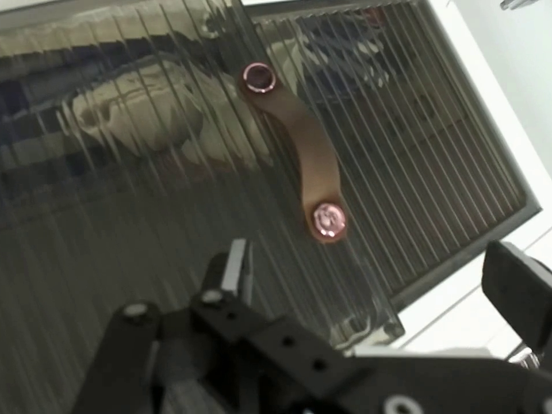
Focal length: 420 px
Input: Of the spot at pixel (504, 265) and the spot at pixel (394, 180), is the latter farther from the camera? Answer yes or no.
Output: yes
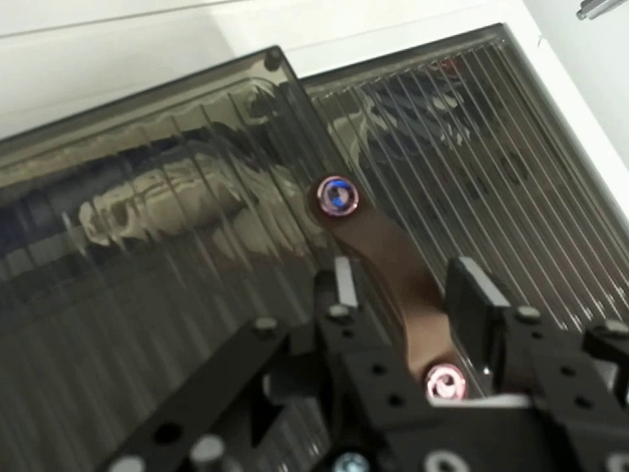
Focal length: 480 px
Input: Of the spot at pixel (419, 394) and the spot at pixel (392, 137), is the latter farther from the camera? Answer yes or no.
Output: yes
